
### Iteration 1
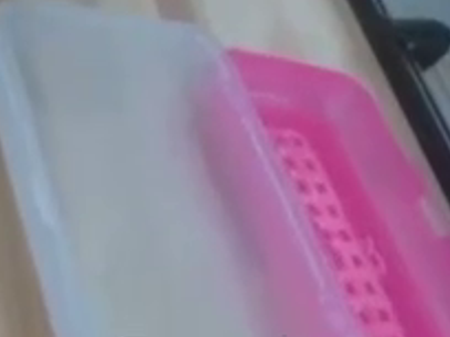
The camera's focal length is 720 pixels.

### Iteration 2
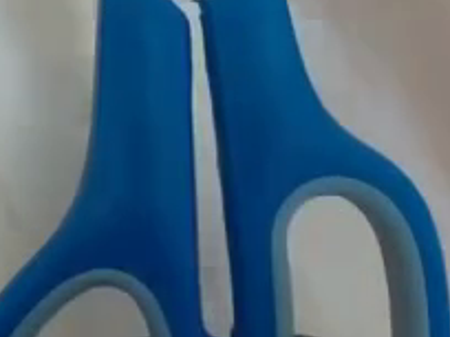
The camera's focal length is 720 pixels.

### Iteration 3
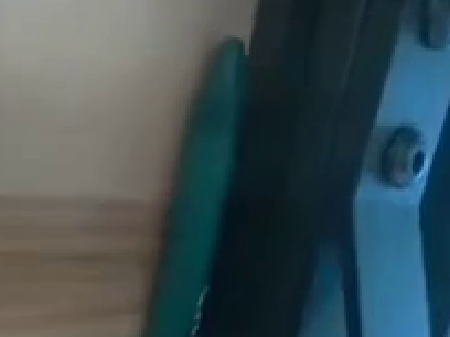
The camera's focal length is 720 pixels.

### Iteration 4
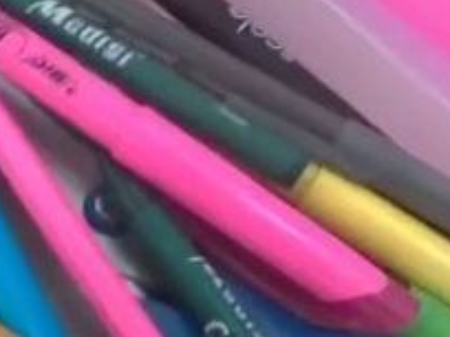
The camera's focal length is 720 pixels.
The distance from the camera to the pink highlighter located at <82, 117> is 13.8 cm.
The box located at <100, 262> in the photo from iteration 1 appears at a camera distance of 30.2 cm.
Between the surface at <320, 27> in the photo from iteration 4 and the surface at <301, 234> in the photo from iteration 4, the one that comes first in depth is the surface at <301, 234> in the photo from iteration 4.
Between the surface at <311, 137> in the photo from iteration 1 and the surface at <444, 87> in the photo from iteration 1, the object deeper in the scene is the surface at <444, 87> in the photo from iteration 1.
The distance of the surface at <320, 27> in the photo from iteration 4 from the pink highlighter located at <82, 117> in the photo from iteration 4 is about 7.8 cm.
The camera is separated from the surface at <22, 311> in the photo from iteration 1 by 26.8 cm.
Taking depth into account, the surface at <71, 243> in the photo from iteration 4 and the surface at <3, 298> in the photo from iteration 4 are 1.6 cm apart.
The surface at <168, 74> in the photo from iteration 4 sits 14.2 cm from the camera.
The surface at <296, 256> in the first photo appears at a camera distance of 34.0 cm.
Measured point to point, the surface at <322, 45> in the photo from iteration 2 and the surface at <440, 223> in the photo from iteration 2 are 4.9 cm apart.
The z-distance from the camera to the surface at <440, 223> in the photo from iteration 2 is 17.1 cm.
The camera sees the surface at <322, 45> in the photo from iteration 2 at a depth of 16.9 cm.
